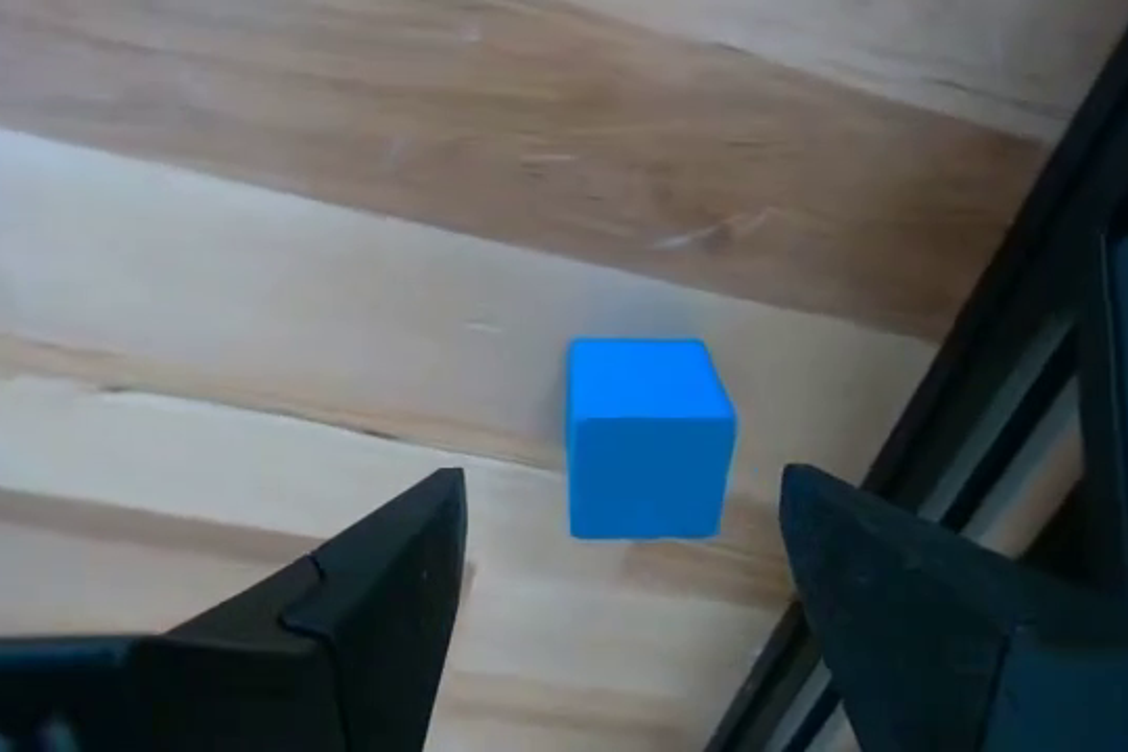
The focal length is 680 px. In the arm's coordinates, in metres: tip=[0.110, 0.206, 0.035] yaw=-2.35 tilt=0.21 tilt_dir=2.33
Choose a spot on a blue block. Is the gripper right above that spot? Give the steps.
Blue block: at (648, 404)
Going straight down, the gripper lands at: (624, 434)
Error right in the image ≈ 0.004 m
Error up in the image ≈ 0.004 m
Image right, in the arm's axes = (cos(yaw), sin(yaw)) = (cos(-2.35), sin(-2.35)) = (-0.703, -0.711)
Image up, in the arm's axes = (-sin(yaw), cos(yaw)) = (0.711, -0.703)
Move = error right × image right + error up × image up = 0.004 × (-0.703, -0.711) + 0.004 × (0.711, -0.703) = (0.000, -0.006) m
Target = tip + move = (0.110, 0.206) + (0.000, -0.006) = (0.110, 0.200) m
Length of the move = √(0.000² + (-0.006)²) = 0.006 m
Lined up (within 0.02 m)? 0.006 < 0.02, so yes
